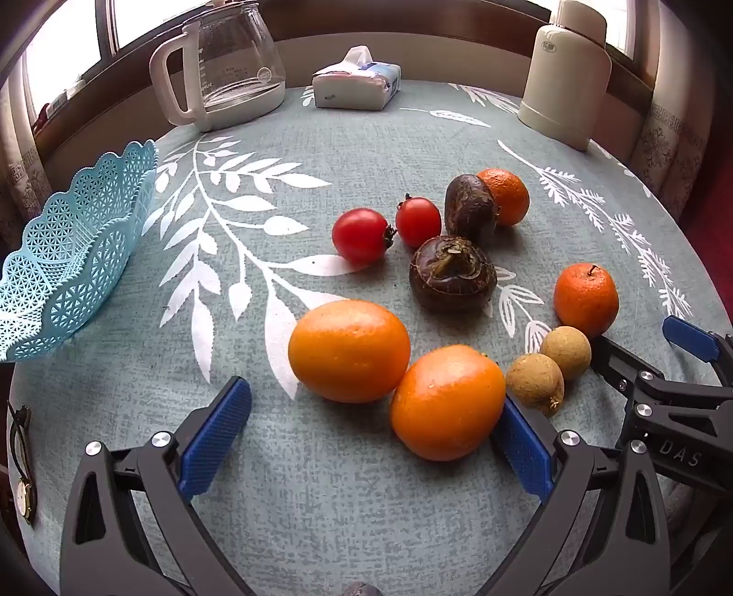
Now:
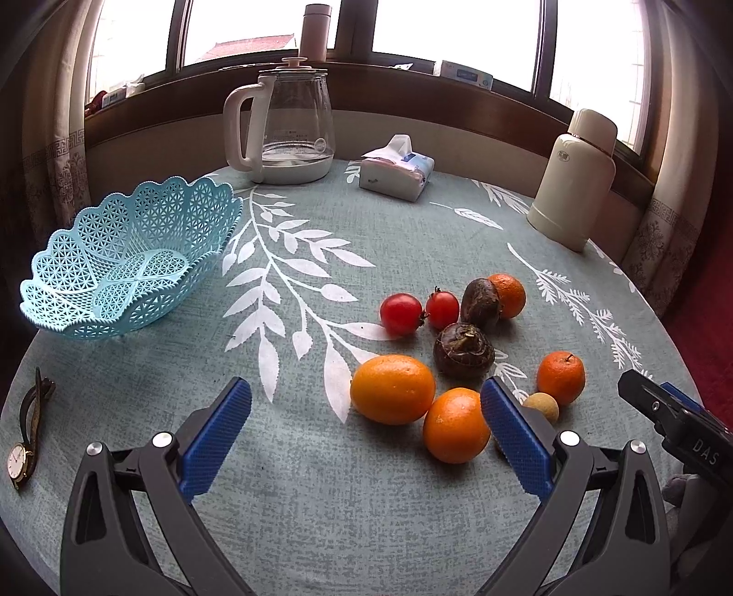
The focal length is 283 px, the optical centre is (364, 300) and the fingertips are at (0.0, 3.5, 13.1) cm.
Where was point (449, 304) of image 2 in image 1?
[425, 213]
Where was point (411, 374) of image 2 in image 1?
[361, 336]
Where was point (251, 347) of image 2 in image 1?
[184, 315]
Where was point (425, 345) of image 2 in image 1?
[399, 272]
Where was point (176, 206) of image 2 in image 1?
[112, 183]
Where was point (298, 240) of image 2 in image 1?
[242, 175]
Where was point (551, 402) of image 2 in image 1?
[581, 339]
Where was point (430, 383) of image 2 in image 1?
[398, 343]
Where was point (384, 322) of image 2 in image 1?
[340, 251]
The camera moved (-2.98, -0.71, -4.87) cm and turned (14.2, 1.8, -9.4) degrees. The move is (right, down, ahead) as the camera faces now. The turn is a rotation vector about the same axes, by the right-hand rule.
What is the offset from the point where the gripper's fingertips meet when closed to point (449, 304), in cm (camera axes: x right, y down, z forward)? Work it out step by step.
Same point in image 1: (425, 213)
Lens distortion: small
With the camera's turn undone = (425, 213) rotated by (-14.2, -1.8, 9.4) degrees = (421, 295)
Shift in x = 421 - 449 = -28 px
Pixels from centre = 421 - 364 = 57 px
Depth = (focal length * move right - pixels from centre * move ahead) / shift = (283 * (-2.98) - 57 * (-4.87)) / (-28) = (-843.34 - (-277.59)) / (-28) = -565.75 / (-28) = 20.2 cm
Right of the camera ≈ 6.3 cm
Down from the camera ≈ 0.2 cm
Offset = (right, down, depth) - fingertips = (6.3, 0.2, 20.2) - (0.0, 3.5, 13.1) = (6.3, -3.3, 7.1) cm
Between the fingers? no
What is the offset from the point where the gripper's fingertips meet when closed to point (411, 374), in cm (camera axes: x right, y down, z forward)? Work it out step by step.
Same point in image 1: (361, 336)
Lens distortion: small
With the camera's turn undone = (361, 336) rotated by (-14.2, -1.8, 9.4) degrees = (339, 409)
Shift in x = 339 - 411 = -72 px
Pixels from centre = 339 - 364 = -25 px
Depth = (focal length * move right - pixels from centre * move ahead) / shift = (283 * (-2.98) - (-25) * (-4.87)) / (-72) = (-843.34 - 121.75) / (-72) = -965.09 / (-72) = 13.4 cm
Right of the camera = (x - centre x) * depth / focal length = (411 - 364) * 13.4 / 283 = 2.2 cm
Down from the camera = (y - centre y) * depth / focal length = (374 - 300) * 13.4 / 283 = 3.5 cm
Offset = (right, down, depth) - fingertips = (2.2, 3.5, 13.4) - (0.0, 3.5, 13.1) = (2.2, 0.0, 0.3) cm
Between the fingers? maybe
